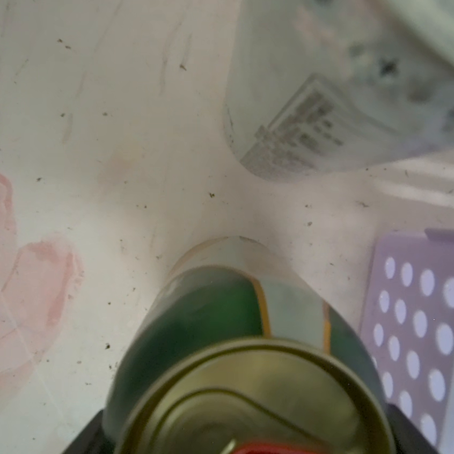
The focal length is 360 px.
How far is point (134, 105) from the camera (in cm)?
17.3
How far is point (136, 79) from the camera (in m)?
0.173
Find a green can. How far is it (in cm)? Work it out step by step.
Pixel: (247, 429)
Opposite edges: (109, 395), (382, 395)
Size in pixels = 382 - 109 = 273 px
Physical size ≈ 5.3 cm
Depth = focal length · physical size / size in pixels = 360 · 5.3 / 273 = 7.0 cm
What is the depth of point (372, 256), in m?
0.188
